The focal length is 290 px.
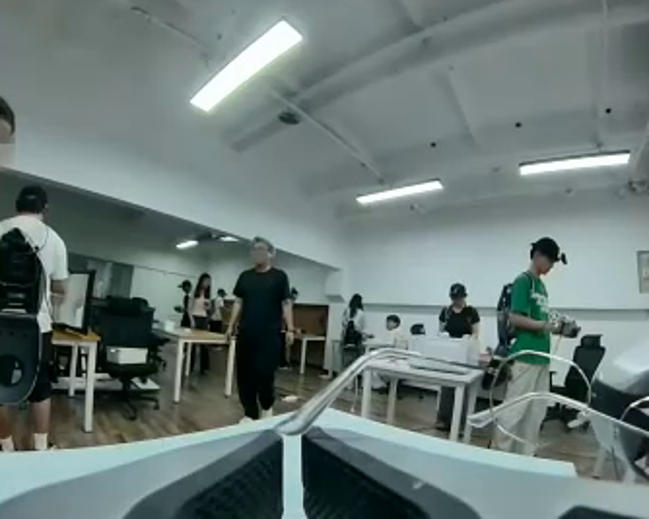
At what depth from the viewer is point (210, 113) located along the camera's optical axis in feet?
10.937

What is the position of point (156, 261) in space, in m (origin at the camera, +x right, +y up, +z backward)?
(-3.339, 0.010, -5.300)

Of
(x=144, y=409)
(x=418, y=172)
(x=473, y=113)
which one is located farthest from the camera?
(x=418, y=172)

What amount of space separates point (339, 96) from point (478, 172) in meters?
2.389

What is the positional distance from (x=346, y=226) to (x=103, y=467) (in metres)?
5.452

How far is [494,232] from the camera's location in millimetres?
4284

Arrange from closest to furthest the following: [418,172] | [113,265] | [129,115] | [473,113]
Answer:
1. [129,115]
2. [473,113]
3. [418,172]
4. [113,265]

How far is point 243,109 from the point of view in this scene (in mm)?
3308

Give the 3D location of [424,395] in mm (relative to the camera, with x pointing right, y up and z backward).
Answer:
(1485, -1936, -3921)

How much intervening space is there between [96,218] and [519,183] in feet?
23.521

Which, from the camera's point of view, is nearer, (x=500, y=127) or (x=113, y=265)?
(x=500, y=127)

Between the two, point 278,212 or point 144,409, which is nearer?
point 144,409

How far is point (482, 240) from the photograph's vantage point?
435.5 centimetres

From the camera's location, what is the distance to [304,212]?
4.809 metres

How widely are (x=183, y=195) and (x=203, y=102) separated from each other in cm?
134.6

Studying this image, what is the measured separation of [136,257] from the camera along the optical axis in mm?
5169

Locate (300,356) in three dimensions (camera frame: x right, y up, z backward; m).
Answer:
(-0.429, -1.787, -5.188)

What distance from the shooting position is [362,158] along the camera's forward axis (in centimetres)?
375.5

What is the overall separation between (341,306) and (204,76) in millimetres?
4009

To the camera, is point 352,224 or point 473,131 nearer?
point 473,131

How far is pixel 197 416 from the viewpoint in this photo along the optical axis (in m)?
2.213

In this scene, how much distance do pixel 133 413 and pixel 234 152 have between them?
10.916 ft

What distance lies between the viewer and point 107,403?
1.996m
